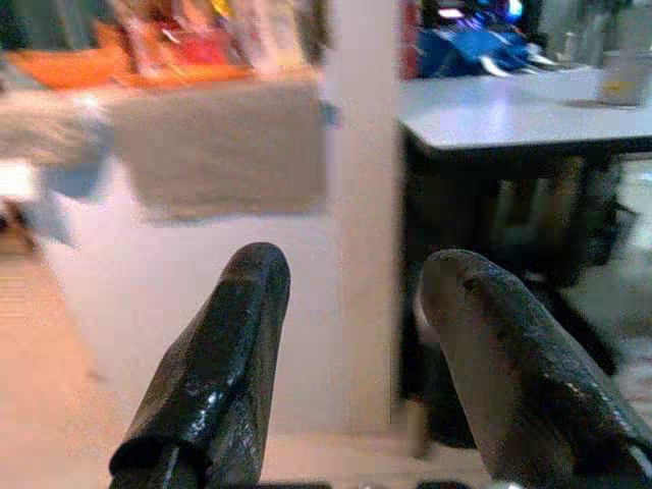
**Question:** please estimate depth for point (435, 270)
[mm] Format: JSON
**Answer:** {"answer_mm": 99}

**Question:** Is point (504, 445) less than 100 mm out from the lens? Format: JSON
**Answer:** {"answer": true}

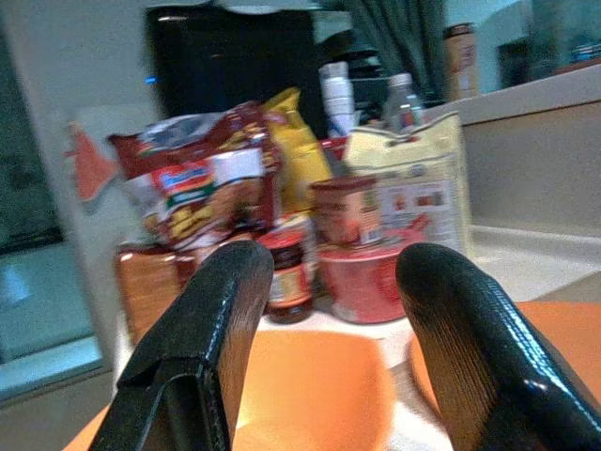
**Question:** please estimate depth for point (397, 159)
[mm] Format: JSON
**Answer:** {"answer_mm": 536}

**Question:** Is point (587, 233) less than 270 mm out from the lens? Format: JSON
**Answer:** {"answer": false}

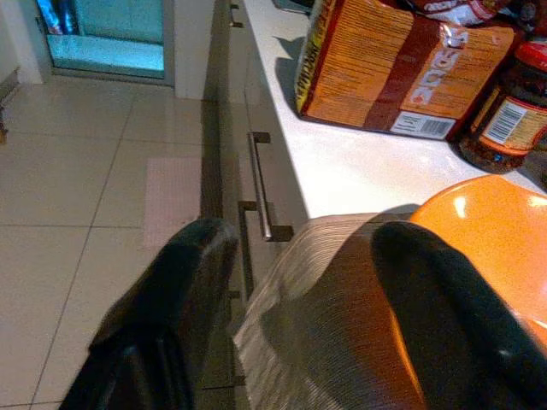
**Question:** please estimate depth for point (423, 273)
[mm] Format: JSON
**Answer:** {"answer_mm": 76}

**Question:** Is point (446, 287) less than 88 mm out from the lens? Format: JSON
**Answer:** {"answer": true}

